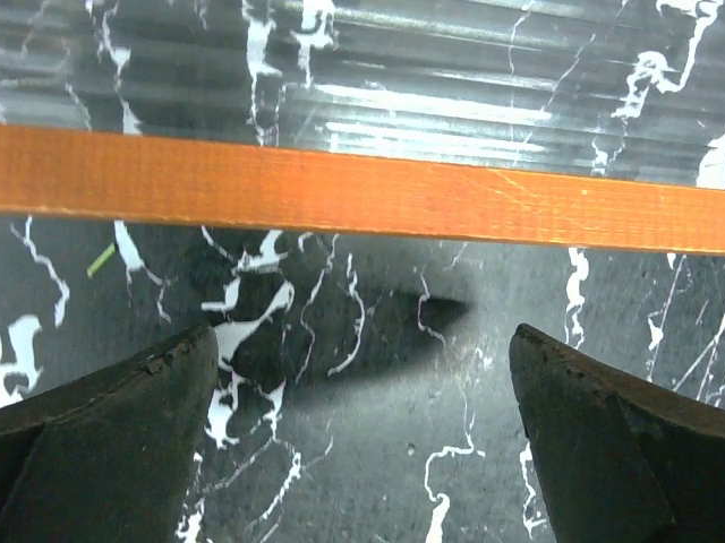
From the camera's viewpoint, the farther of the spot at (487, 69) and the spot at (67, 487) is the spot at (487, 69).
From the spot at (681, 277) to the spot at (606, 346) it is 3.8 cm.
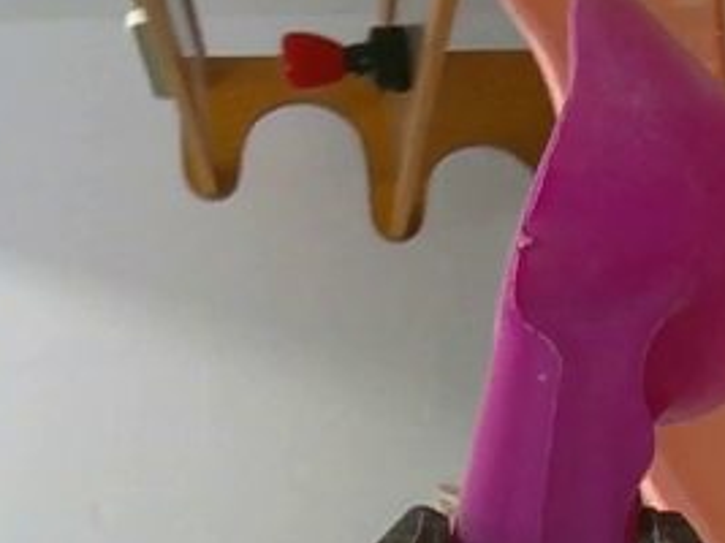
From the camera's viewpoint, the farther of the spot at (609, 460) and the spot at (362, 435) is the spot at (362, 435).
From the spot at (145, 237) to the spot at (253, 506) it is 24.7 cm.
